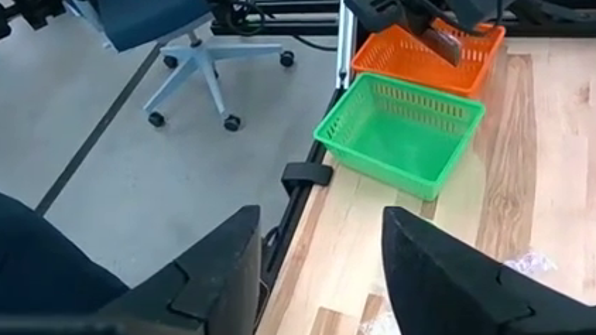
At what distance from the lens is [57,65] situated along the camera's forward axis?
99.49 inches

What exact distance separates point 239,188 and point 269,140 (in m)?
0.23

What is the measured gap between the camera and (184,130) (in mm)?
1926

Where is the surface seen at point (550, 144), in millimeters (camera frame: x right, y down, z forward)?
(268, -24, 497)

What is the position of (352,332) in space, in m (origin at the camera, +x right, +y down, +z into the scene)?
(0.050, 0.155, 0.440)

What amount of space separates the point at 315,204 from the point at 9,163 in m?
2.08

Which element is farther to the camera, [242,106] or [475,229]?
[242,106]

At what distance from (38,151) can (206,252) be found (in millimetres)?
2345

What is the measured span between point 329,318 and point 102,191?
5.302ft

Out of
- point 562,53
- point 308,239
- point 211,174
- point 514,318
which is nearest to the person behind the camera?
point 514,318

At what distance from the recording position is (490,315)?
63 mm

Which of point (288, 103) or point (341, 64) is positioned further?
point (288, 103)

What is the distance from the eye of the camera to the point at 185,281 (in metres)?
0.07

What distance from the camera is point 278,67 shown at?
6.516 feet

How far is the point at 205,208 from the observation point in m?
1.66

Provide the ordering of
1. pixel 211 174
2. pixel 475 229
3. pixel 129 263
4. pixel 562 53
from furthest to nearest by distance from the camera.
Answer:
pixel 211 174, pixel 129 263, pixel 562 53, pixel 475 229

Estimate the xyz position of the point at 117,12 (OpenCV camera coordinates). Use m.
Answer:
(-0.640, -0.551, 1.572)

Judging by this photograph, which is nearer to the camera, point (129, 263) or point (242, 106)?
point (129, 263)

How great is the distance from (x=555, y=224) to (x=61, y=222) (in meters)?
1.79

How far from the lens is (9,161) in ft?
6.88

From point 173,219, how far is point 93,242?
320mm

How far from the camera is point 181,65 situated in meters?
1.97

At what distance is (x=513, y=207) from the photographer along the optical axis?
0.47 metres
